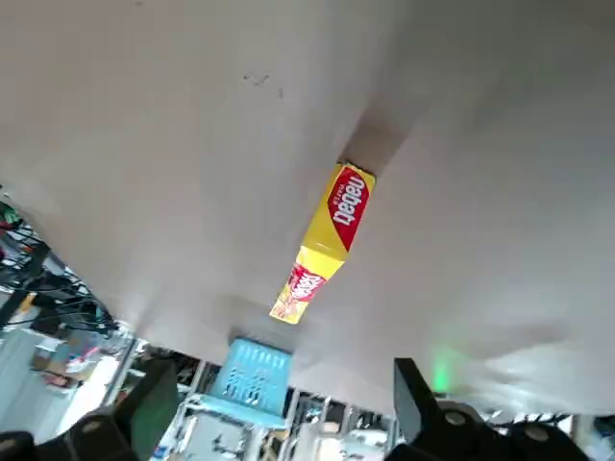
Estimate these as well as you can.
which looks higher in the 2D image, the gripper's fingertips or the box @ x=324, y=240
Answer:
The box @ x=324, y=240
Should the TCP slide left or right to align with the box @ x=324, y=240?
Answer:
Right
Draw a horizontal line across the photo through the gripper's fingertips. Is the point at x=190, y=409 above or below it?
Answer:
Below
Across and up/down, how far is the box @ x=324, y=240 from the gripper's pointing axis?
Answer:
Right: 20 millimetres, up: 33 millimetres
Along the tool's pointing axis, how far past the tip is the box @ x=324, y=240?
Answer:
Approximately 133 millimetres
